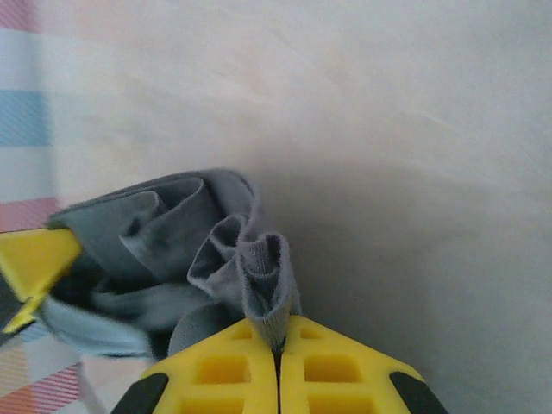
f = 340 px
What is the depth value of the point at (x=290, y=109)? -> 17.6 centimetres
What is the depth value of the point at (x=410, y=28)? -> 12.8 centimetres
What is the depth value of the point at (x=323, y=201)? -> 17.1 centimetres
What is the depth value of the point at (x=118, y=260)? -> 19.0 centimetres
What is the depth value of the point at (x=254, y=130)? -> 19.8 centimetres
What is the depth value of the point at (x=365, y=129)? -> 14.9 centimetres
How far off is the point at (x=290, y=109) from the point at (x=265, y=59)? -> 3.3 centimetres
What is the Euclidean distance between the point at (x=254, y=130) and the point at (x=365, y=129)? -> 7.2 centimetres
